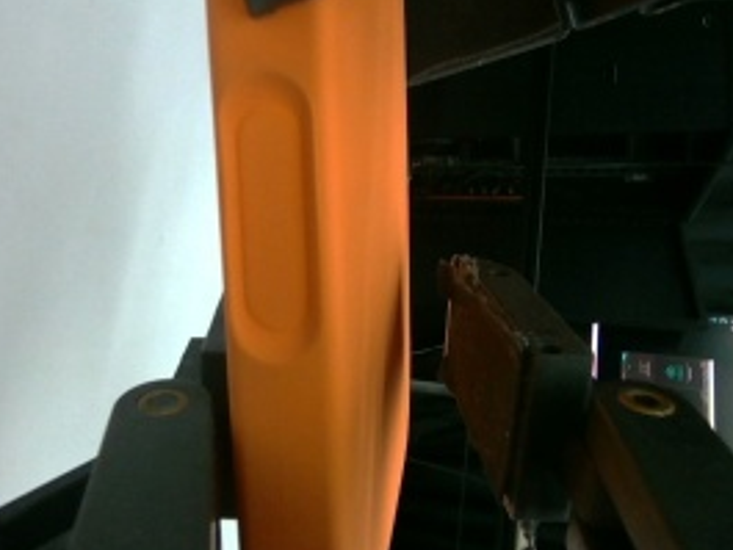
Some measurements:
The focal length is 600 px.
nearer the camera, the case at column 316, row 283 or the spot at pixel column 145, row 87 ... The case at column 316, row 283
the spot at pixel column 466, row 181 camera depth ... 212.6 cm
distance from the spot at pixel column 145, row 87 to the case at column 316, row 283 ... 20.3 cm
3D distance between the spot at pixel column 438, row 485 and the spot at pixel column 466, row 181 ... 101.3 cm
